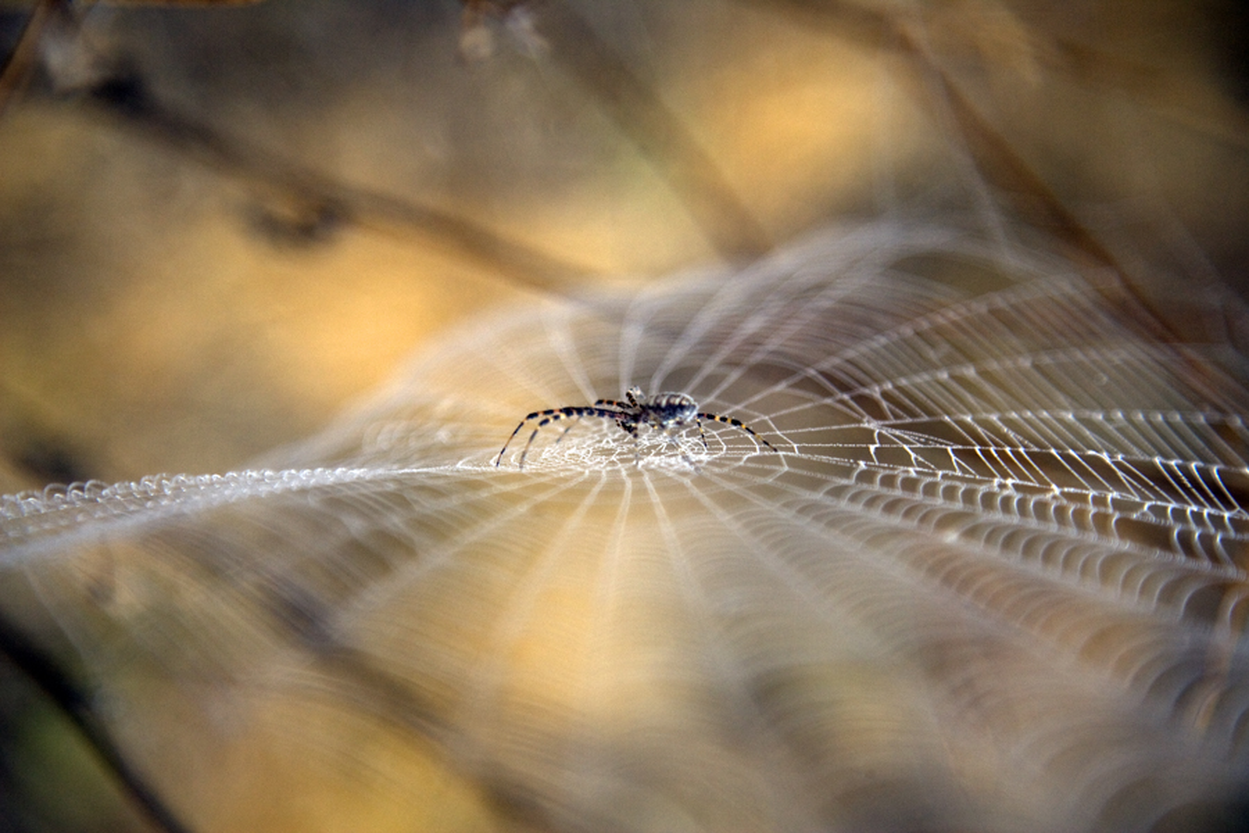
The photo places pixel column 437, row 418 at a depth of 136 mm.
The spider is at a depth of 133 mm.
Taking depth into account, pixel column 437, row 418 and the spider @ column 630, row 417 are 34 mm apart.
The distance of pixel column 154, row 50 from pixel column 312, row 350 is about 59 mm.
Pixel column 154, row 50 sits 137 mm from the camera.
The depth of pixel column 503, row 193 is 148 mm.
